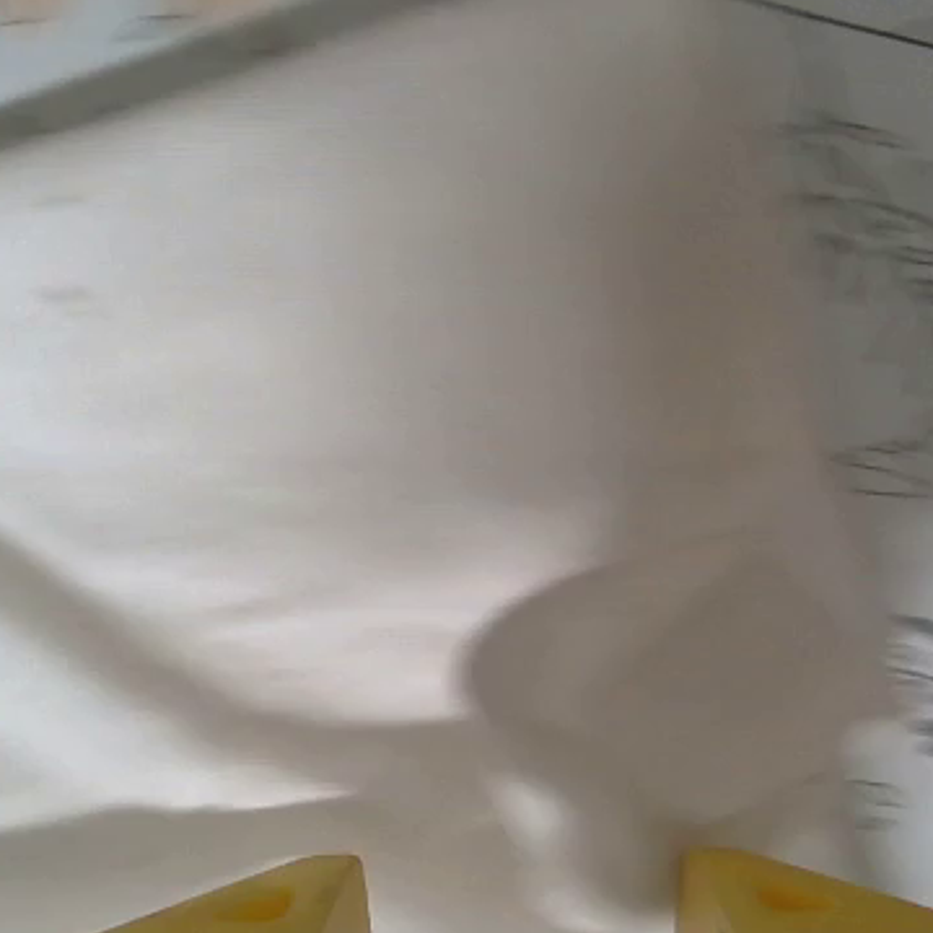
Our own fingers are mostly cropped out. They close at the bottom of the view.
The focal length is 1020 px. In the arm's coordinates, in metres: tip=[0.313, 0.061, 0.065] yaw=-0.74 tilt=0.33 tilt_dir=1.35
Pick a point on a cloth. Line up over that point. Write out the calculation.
Cloth: pixel (229, 480)
Going straight down, the gripper lands at: (575, 722)
Error right in the picture: about -0.050 m
Error up in the picture: about 0.033 m
Picture right, in the arm's axes = (cos(yaw), sin(yaw)) = (cos(-0.74), sin(-0.74)) = (0.738, -0.674)
Picture up, in the arm's axes = (-sin(yaw), cos(yaw)) = (0.674, 0.738)
Move = error right * picture right + error up * picture up = -0.050 * (0.738, -0.674) + 0.033 * (0.674, 0.738) = (-0.015, 0.058) m
Goal = tip + move = (0.313, 0.061) + (-0.015, 0.058) = (0.298, 0.119) m
Length of the move = sqrt((-0.015)^2 + 0.058^2) = 0.060 m
Already lined up (within 0.02 m)? 0.060 >= 0.02, so no
